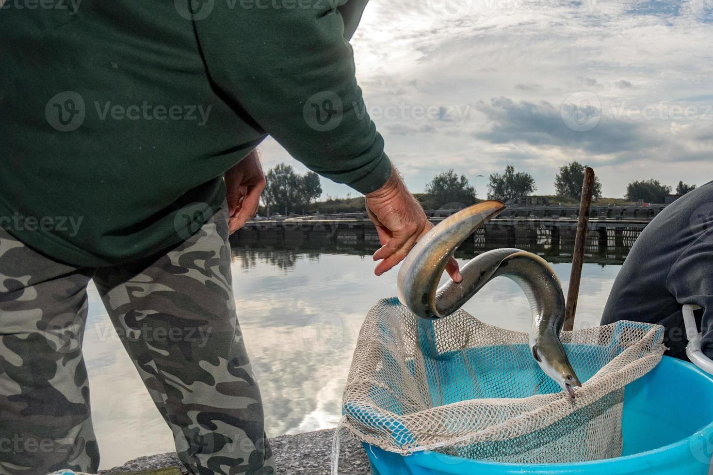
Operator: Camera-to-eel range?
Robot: The scene depth at the eel is 1.36 metres.
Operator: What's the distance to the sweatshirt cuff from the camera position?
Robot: The sweatshirt cuff is at a depth of 1.18 metres.
